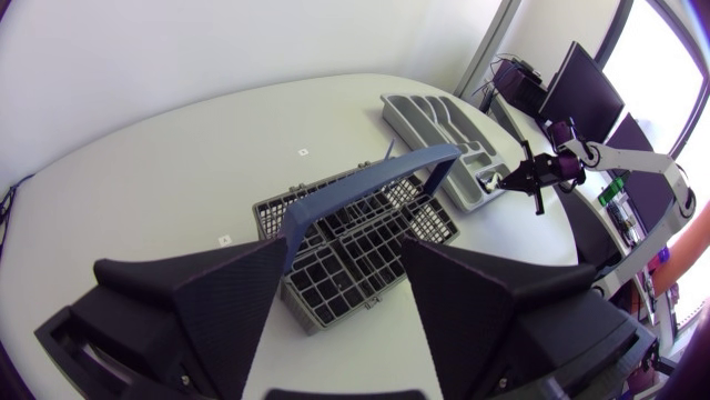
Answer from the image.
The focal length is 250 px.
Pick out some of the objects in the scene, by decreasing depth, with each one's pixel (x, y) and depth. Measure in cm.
1. gray cutlery tray: [422, 121], 61.6 cm
2. gray dishwasher cutlery basket: [344, 233], 26.0 cm

